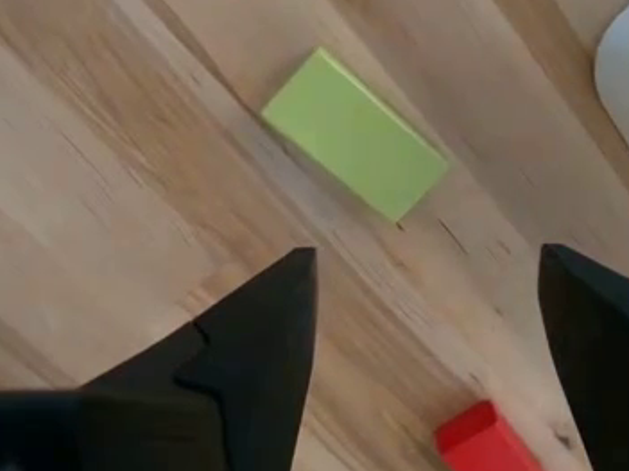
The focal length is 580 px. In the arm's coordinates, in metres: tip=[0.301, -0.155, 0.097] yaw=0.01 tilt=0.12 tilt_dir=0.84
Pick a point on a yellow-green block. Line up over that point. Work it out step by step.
Yellow-green block: pixel (355, 135)
Going straight down, the gripper lands at: (389, 149)
Error right in the picture ≈ -0.012 m
Error up in the picture ≈ 0.006 m
Picture right, in the arm's axes = (cos(yaw), sin(yaw)) = (cos(0.01), sin(0.01)) = (1.000, 0.010)
Picture up, in the arm's axes = (-sin(yaw), cos(yaw)) = (-0.010, 1.000)
Move = error right × picture right + error up × picture up = -0.012 × (1.000, 0.010) + 0.006 × (-0.010, 1.000) = (-0.012, 0.006) m
New position = tip + move = (0.301, -0.155) + (-0.012, 0.006) = (0.289, -0.149) m
Length of the move = √((-0.012)² + 0.006²) = 0.013 m
Already lined up (within 0.02 m)? 0.013 < 0.02, so yes
